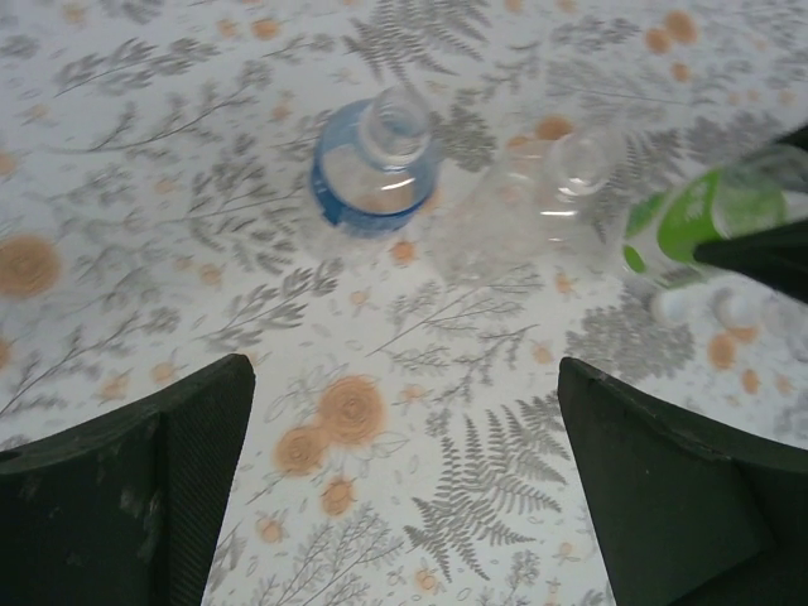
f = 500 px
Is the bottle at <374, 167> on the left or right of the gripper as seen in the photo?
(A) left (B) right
A
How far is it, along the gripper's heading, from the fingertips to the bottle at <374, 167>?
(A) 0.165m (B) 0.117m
B
